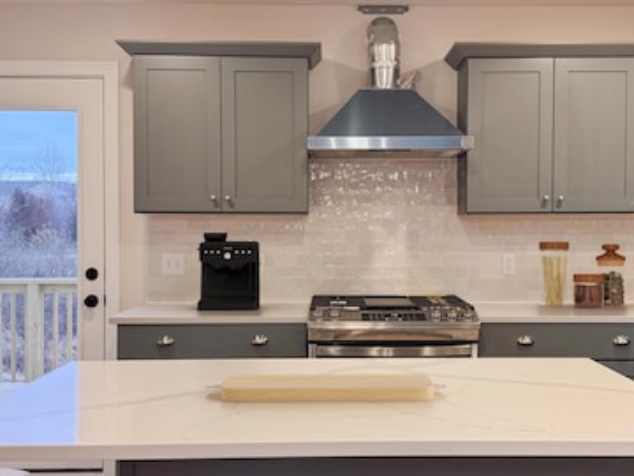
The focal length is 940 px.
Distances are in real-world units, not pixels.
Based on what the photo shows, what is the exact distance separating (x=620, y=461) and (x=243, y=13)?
369 cm

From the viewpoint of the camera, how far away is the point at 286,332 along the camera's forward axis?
440 cm

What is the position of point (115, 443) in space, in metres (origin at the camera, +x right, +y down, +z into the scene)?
(-0.38, 0.39, 1.81)

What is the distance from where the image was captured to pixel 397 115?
4597 millimetres

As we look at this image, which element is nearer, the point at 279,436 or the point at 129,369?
the point at 279,436

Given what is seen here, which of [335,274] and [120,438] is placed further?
[335,274]

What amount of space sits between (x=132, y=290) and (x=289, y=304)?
0.85m

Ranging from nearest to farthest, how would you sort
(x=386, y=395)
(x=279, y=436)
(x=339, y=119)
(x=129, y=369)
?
(x=279, y=436)
(x=386, y=395)
(x=129, y=369)
(x=339, y=119)

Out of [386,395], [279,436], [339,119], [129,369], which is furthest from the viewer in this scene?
[339,119]

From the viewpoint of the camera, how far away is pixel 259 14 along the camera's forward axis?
509cm

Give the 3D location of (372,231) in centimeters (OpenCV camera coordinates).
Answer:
(30, -3, 505)

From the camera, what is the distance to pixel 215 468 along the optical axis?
2.02 metres

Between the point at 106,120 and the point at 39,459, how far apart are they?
3.55 m

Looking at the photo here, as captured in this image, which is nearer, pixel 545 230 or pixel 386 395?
pixel 386 395

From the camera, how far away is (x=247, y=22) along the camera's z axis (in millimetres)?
5090

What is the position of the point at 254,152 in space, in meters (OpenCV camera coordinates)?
(-0.31, -0.42, 4.73)

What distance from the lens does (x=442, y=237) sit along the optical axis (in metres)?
5.03

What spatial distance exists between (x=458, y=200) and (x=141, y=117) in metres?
1.68

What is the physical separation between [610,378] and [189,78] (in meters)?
2.88

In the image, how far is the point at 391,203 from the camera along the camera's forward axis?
16.5ft

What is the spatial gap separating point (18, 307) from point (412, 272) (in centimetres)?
212

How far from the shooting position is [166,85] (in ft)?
15.6

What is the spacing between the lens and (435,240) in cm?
503
